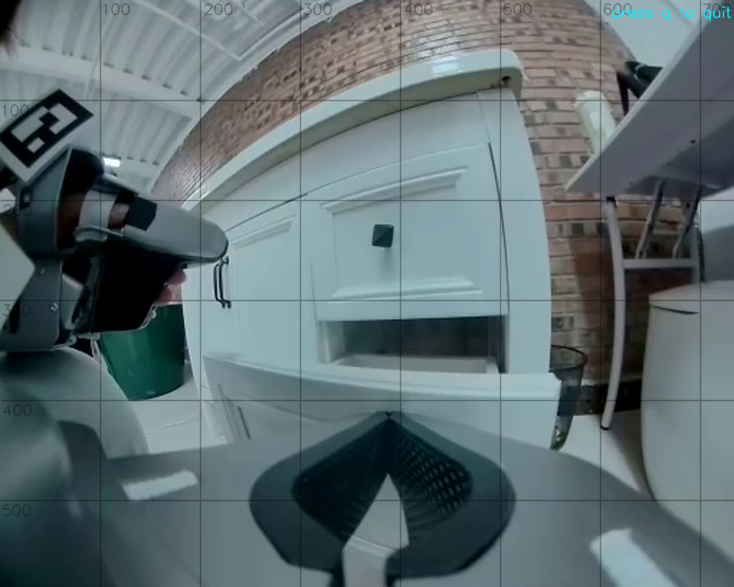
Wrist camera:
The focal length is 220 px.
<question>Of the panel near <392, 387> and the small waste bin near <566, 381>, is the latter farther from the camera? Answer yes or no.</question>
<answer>yes</answer>
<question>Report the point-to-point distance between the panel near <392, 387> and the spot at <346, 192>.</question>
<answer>30.2 centimeters</answer>
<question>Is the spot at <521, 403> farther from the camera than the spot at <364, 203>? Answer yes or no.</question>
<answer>no</answer>
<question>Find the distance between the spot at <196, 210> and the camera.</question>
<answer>54.1 centimeters</answer>
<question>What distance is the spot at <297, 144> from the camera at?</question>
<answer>35.1 centimeters</answer>
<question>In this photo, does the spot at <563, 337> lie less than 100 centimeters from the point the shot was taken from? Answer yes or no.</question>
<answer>yes</answer>
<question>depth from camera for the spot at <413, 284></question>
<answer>28.3 centimeters</answer>
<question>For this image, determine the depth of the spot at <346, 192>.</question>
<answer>32.2 centimeters</answer>
